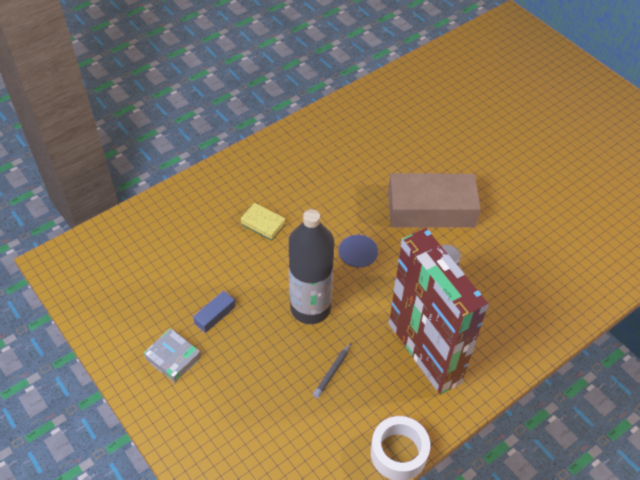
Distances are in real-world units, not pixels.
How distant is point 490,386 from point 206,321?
589 mm

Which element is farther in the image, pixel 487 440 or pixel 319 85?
pixel 319 85

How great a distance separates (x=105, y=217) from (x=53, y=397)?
983mm

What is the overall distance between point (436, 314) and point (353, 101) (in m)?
0.817

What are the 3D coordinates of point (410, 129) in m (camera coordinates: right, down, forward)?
(0.228, -0.279, 2.050)

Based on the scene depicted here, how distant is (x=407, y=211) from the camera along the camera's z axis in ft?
5.954

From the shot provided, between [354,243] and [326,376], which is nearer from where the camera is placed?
[326,376]

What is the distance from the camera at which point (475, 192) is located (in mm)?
1840

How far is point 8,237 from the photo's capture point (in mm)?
2974

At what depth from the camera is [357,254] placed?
1.809m

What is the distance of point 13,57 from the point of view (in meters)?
2.255

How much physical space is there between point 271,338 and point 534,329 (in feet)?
1.809

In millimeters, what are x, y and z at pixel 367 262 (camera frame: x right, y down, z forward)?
(105, 50, 1797)

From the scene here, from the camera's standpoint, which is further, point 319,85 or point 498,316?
point 319,85

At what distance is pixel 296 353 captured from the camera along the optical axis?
5.455ft

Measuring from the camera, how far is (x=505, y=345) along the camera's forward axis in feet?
5.514

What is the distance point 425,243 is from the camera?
4.796 ft
